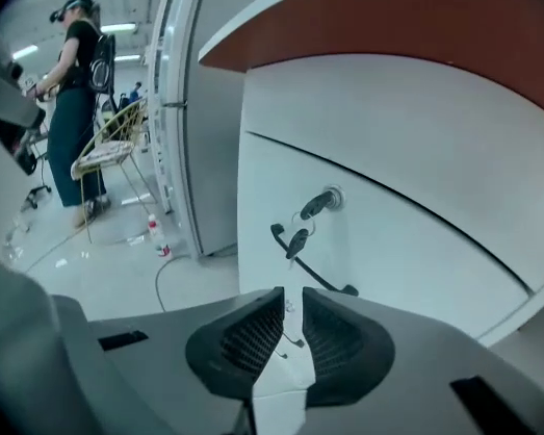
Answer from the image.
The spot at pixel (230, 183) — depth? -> around 63.0 centimeters
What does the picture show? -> A gripper with dark fingers points toward a white cabinet with a black handle and keys in its lock, while a person stands near a chair at the left.
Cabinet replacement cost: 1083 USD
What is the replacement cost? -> 1083 USD
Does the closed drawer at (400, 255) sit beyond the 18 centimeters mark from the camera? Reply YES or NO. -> NO
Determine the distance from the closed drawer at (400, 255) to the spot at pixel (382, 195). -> around 4.0 centimeters
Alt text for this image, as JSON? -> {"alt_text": "Wrist camera view of a gripper facing a white cabinet with keys in its lock, with a person standing in the background"}
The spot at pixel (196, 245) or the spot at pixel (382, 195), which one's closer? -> the spot at pixel (382, 195)
